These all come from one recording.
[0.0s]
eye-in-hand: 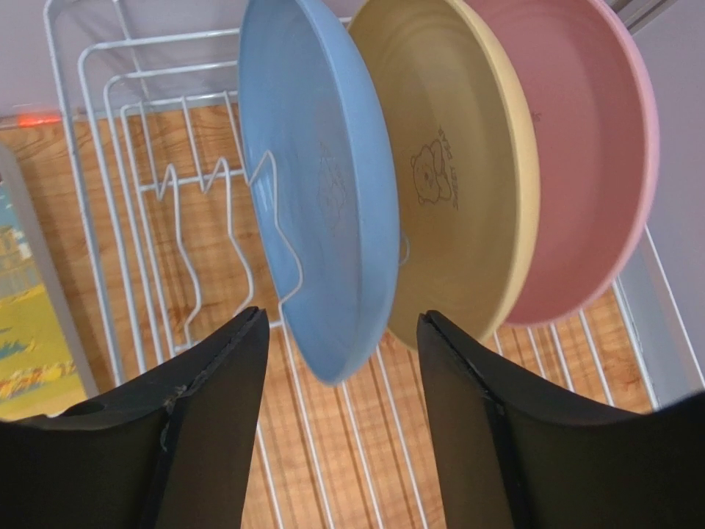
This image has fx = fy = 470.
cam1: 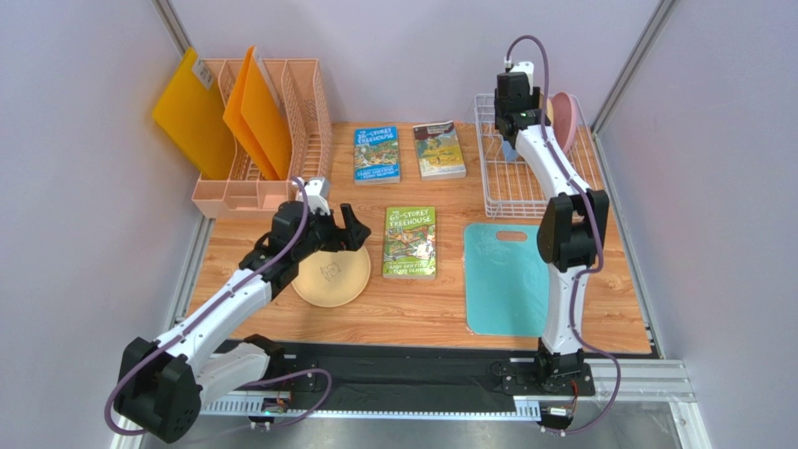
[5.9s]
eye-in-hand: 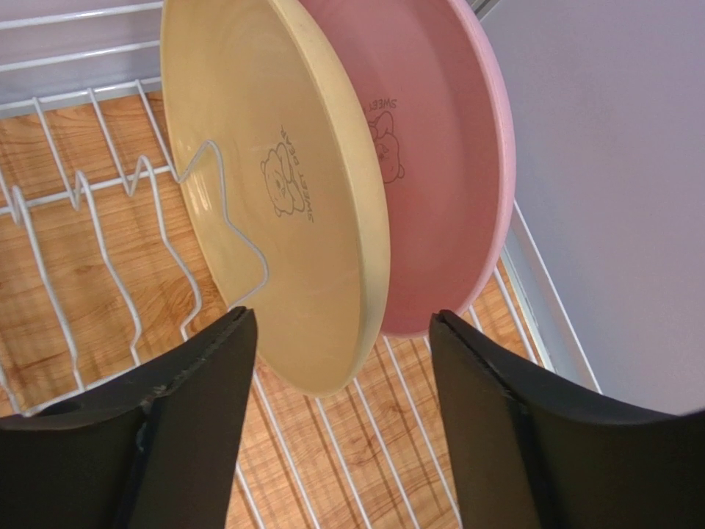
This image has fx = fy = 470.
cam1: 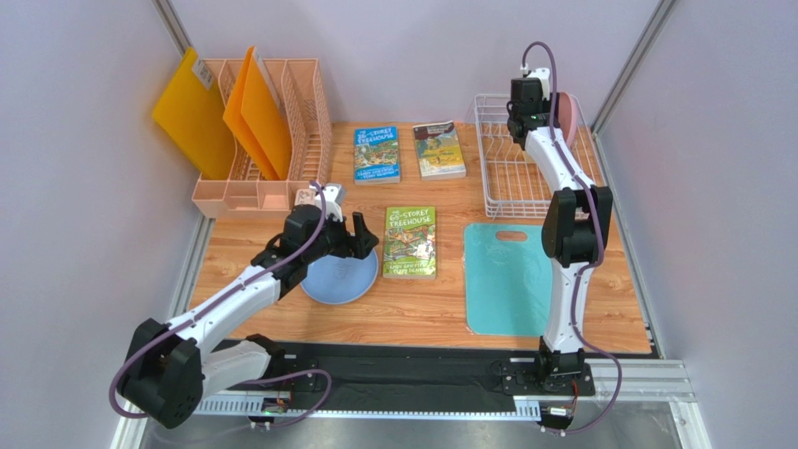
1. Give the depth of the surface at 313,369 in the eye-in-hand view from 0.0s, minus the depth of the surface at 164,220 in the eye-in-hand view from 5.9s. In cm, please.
-5.0
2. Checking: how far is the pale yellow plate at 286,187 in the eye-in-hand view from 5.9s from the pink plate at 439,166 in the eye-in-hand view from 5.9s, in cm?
7.0
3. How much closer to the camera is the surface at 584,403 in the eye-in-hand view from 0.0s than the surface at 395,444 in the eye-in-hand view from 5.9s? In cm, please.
26.1
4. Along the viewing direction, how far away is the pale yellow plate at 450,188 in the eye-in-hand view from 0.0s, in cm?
25.3
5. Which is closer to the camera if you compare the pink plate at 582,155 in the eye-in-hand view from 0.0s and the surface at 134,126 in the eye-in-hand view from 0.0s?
pink plate at 582,155 in the eye-in-hand view from 0.0s
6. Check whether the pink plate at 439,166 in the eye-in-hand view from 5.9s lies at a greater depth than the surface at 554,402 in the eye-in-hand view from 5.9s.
Yes
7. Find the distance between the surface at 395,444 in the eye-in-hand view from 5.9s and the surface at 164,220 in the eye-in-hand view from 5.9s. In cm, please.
22.0
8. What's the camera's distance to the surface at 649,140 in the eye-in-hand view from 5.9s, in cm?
31.3
